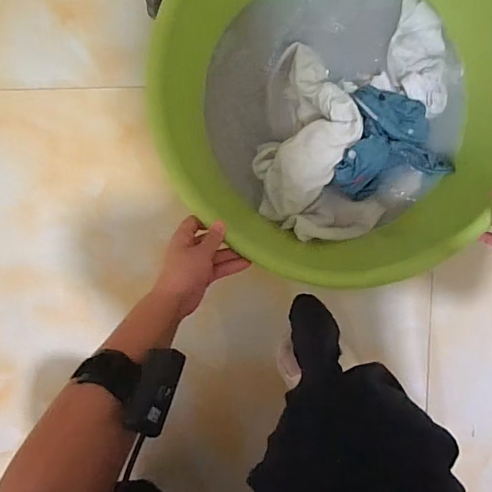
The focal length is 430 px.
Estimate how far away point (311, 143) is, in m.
0.58
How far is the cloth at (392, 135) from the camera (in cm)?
60.1
